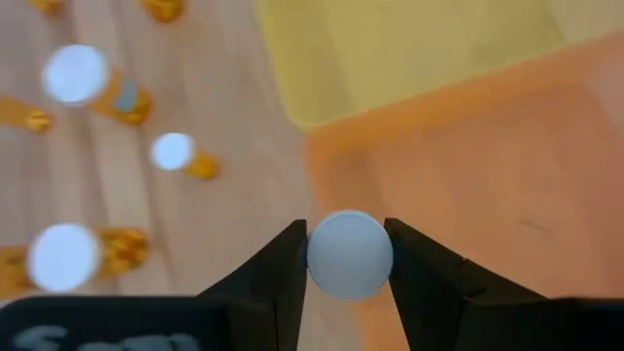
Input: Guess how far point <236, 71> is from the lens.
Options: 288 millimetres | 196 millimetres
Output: 288 millimetres
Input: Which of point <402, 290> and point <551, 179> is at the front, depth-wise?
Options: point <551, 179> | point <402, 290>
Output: point <402, 290>
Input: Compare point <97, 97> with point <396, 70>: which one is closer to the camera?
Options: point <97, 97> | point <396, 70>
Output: point <97, 97>
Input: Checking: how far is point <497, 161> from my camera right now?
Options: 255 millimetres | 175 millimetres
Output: 255 millimetres
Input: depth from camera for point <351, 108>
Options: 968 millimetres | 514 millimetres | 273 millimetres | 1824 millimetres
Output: 273 millimetres
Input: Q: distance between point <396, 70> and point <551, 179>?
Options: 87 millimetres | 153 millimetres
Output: 153 millimetres
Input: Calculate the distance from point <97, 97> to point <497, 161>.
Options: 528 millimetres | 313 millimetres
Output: 313 millimetres
